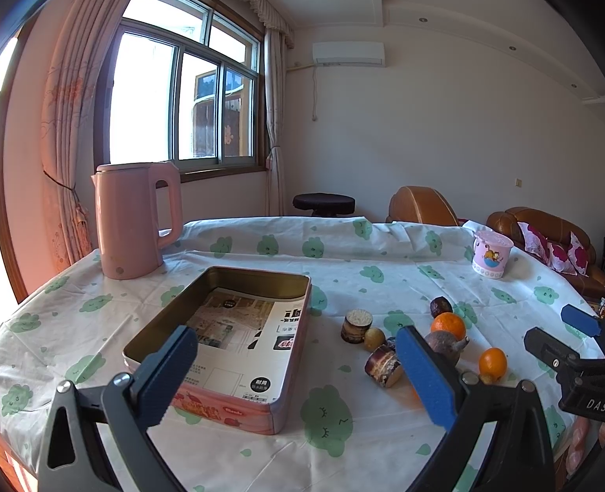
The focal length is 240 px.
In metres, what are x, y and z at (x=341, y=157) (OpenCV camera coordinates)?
(0.430, -0.969, 2.479)

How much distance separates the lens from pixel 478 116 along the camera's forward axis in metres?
1.830

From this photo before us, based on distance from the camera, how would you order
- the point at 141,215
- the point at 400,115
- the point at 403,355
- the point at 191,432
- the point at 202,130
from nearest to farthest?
1. the point at 403,355
2. the point at 191,432
3. the point at 141,215
4. the point at 202,130
5. the point at 400,115

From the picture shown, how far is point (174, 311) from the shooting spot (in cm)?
24.6

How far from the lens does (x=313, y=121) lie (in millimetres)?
2424

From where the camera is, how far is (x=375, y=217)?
2.578 metres

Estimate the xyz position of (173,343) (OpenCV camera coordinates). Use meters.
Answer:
(-0.054, 0.040, 0.083)

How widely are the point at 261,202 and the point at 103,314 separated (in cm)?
224.4

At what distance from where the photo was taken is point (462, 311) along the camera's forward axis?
0.296 meters

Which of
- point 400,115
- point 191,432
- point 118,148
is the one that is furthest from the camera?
point 400,115

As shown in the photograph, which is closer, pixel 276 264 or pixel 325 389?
pixel 325 389

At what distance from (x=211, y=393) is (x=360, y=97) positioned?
9.125 ft

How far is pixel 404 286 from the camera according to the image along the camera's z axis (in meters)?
0.380

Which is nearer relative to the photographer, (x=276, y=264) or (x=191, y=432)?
(x=191, y=432)

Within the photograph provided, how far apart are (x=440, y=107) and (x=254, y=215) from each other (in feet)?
7.669

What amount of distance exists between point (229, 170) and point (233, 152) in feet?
1.144

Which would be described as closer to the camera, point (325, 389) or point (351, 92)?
point (325, 389)

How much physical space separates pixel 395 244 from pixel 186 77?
1.762 metres

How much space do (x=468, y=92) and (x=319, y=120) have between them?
5.905 ft

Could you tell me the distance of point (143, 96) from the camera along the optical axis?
38.39 inches

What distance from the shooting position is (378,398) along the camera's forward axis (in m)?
0.181

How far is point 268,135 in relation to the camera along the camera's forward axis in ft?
7.541

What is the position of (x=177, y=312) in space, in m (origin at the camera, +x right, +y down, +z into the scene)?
(-0.150, 0.079, 0.251)
